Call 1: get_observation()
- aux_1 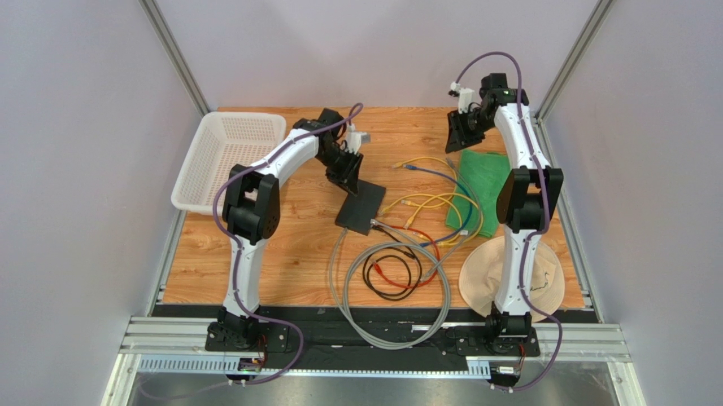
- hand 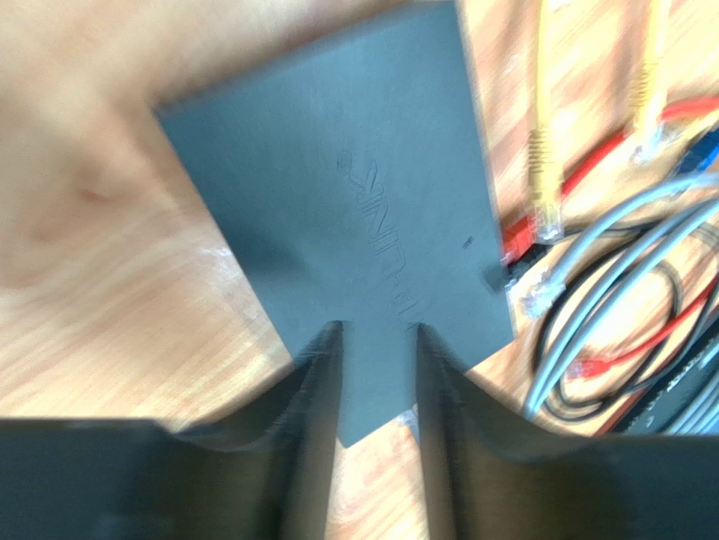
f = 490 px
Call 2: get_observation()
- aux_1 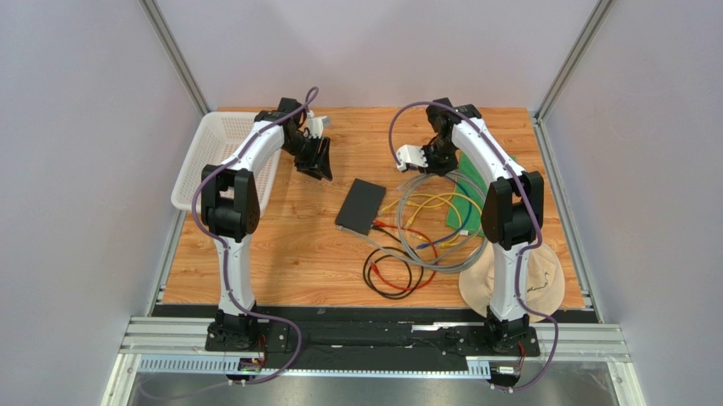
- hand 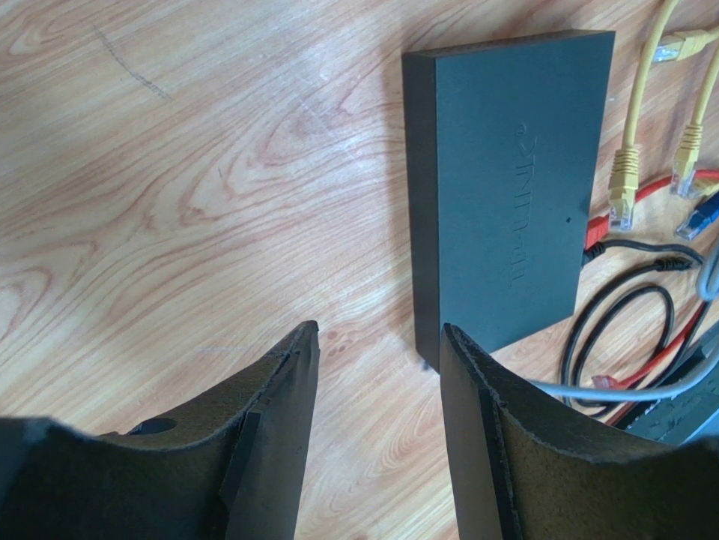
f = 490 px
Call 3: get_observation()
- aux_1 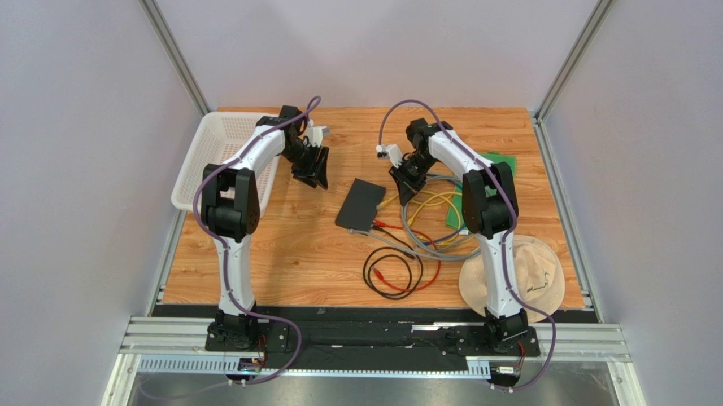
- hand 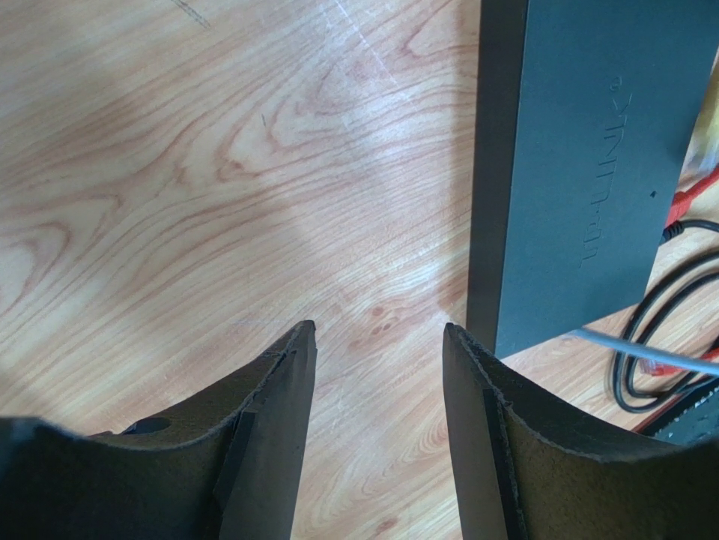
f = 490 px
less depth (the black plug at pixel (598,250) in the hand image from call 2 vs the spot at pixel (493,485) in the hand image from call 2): spot at pixel (493,485) in the hand image from call 2
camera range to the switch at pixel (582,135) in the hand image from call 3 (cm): 18.5
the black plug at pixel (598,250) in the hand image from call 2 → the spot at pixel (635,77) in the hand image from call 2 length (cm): 10.1
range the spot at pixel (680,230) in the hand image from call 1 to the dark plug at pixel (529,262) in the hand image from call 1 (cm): 9.5
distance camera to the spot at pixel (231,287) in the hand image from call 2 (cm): 21.2
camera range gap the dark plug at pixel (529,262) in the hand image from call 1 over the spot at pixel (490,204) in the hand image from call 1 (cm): 4.4
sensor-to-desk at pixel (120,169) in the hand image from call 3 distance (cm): 15.2
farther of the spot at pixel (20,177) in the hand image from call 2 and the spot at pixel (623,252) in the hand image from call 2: spot at pixel (623,252) in the hand image from call 2
